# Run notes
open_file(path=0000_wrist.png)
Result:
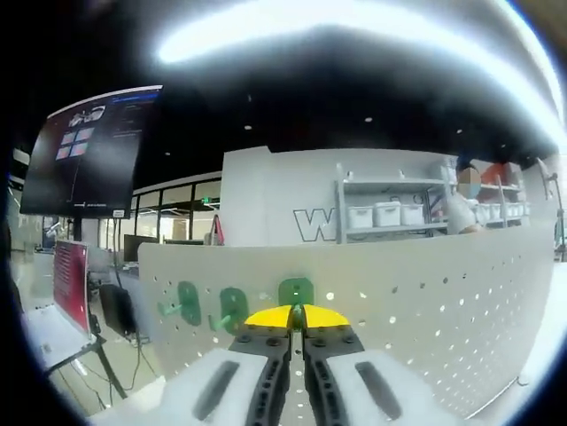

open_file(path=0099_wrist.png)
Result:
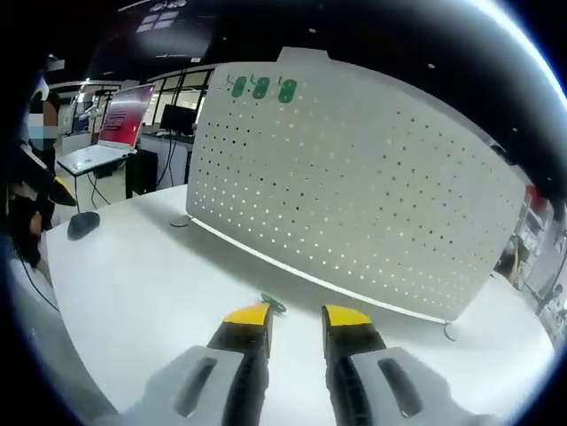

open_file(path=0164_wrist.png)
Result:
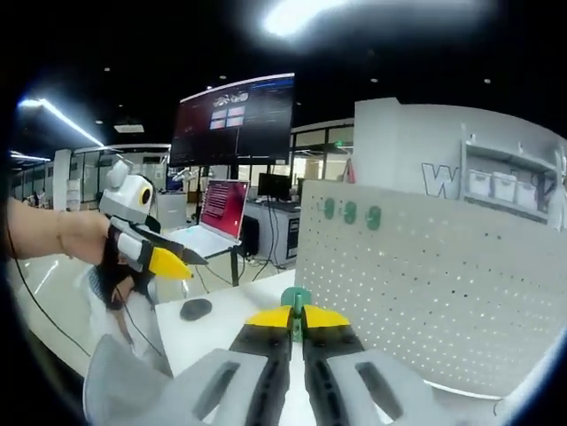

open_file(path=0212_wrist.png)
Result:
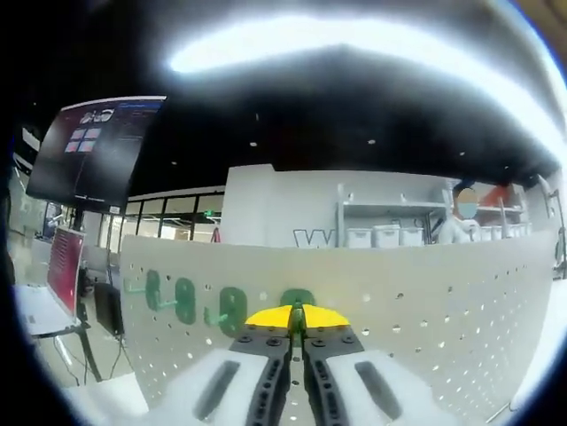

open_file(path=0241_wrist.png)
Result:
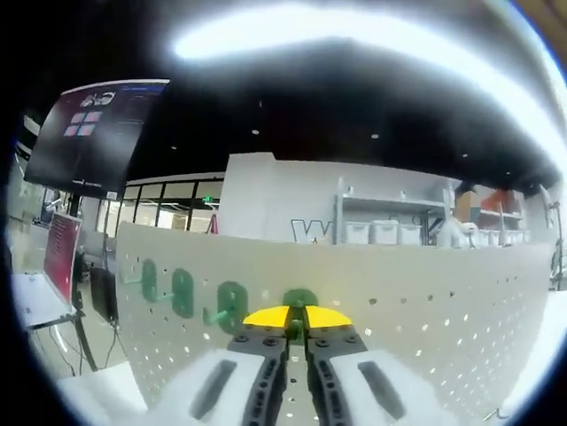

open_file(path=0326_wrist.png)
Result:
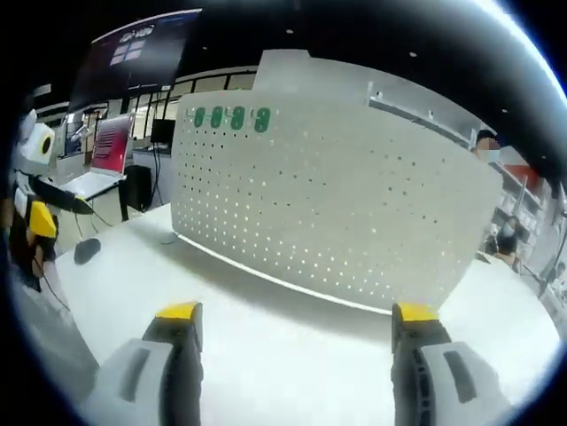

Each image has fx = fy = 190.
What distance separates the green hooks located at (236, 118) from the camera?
1.0 ft.
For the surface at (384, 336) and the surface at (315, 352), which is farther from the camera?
The surface at (384, 336).
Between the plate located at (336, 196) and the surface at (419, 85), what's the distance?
10.1 ft.
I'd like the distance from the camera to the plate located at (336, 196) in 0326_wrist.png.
1.0 ft.
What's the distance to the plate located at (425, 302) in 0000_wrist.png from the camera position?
0.4 ft.
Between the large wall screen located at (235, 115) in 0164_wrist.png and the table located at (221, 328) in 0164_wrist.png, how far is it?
2.3 ft.
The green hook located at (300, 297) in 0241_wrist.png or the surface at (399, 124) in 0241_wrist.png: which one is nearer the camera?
The green hook located at (300, 297) in 0241_wrist.png.
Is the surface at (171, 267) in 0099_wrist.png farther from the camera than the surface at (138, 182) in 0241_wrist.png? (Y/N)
N.
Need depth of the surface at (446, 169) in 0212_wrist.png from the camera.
7.9 ft.
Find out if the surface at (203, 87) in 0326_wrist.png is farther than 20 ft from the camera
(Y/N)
N.
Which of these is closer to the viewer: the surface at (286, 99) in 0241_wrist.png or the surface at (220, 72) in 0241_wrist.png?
The surface at (220, 72) in 0241_wrist.png.
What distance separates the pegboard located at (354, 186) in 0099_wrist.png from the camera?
0.9 ft.
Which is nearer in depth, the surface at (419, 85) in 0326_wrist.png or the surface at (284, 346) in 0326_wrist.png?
The surface at (284, 346) in 0326_wrist.png.
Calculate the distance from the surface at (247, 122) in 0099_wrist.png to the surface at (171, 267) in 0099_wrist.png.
0.9 ft.
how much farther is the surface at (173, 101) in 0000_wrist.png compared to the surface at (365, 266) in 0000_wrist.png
5.0 ft.
